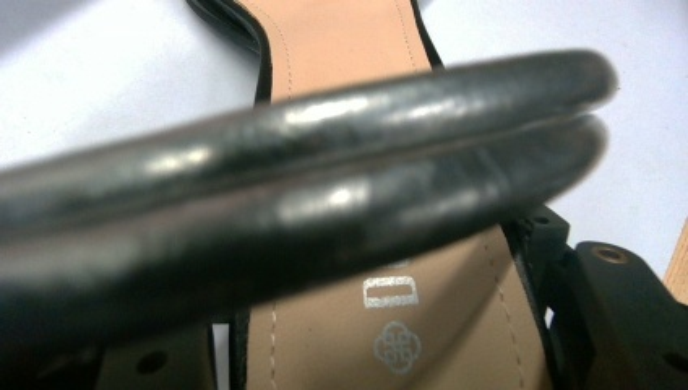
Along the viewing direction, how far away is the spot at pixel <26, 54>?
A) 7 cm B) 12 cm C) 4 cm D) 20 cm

B

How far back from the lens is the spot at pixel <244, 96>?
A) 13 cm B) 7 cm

A

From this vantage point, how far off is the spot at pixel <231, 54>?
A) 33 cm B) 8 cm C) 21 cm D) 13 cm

D

